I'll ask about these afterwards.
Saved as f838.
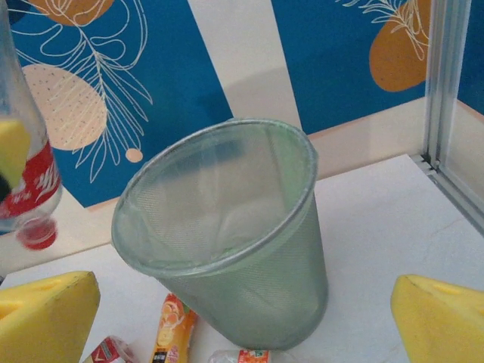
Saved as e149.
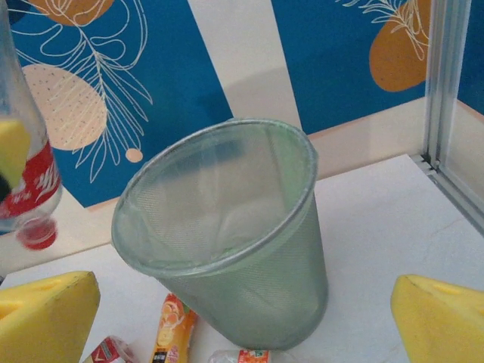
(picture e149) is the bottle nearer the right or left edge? left
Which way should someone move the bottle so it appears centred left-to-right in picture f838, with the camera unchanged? right
